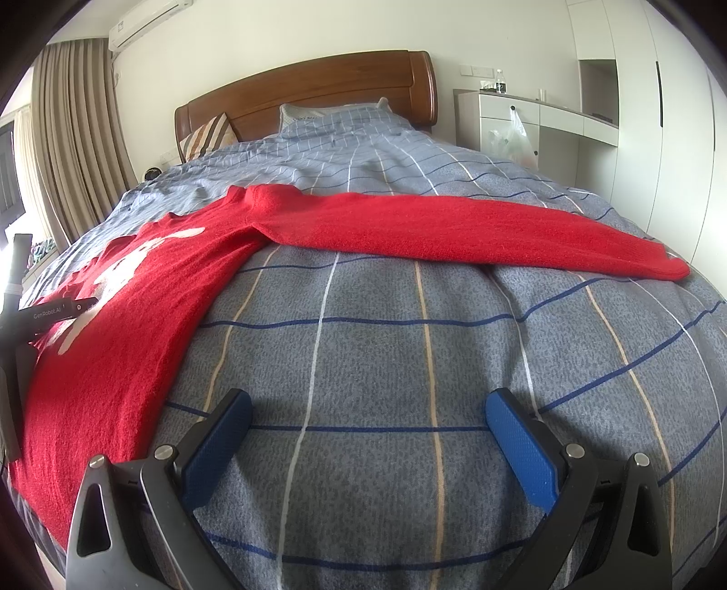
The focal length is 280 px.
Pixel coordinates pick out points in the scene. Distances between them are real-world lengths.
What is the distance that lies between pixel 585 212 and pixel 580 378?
0.660 feet

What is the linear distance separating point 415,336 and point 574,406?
0.076m

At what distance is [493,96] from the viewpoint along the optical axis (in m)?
1.057

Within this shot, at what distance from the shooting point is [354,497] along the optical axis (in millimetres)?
74

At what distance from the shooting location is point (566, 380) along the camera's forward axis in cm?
9.1

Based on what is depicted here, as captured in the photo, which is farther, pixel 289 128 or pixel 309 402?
pixel 289 128

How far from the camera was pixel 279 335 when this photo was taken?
0.422ft

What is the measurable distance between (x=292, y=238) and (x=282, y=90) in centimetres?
177.2

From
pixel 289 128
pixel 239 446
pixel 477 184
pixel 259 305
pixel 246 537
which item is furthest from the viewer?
pixel 289 128

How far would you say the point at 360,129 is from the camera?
3.350ft

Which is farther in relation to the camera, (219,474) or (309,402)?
(309,402)

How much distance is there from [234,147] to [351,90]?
2.565ft

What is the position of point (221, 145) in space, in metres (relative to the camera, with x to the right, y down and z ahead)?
(-0.927, -1.067, 1.384)

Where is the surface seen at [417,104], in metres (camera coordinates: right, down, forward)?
(0.314, -1.281, 1.355)

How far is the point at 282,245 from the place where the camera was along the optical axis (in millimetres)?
196

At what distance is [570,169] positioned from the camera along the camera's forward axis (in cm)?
161.8

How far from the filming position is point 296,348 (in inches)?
4.81

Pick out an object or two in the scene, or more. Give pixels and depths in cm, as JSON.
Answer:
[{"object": "grey-blue checked cover", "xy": [409, 363], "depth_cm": 11.2}, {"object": "white cabinet", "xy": [496, 108], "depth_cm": 109.6}]
